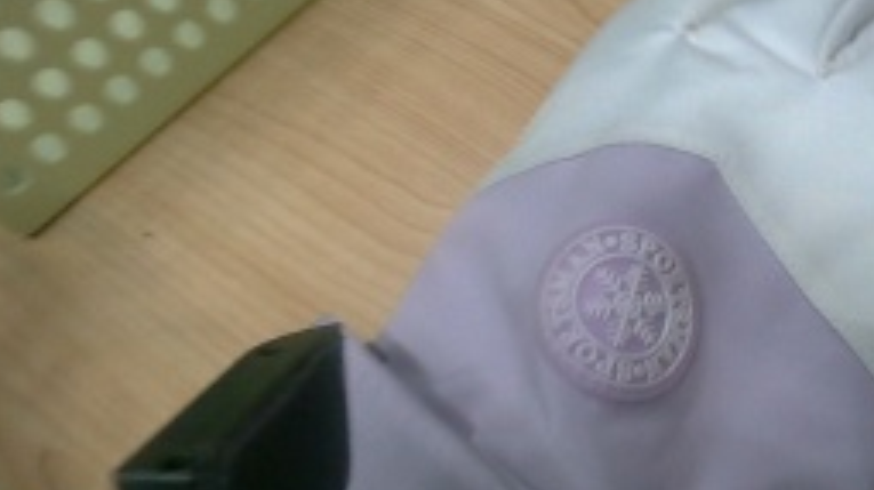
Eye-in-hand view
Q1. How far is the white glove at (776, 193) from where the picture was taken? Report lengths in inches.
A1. 5 inches or so.

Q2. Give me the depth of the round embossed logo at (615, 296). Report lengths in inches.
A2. Looks like 5 inches.

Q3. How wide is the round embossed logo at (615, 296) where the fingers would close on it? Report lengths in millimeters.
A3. About 25 millimeters across.

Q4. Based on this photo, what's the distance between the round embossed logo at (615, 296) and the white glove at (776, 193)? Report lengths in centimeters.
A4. Looks like 4 centimeters.

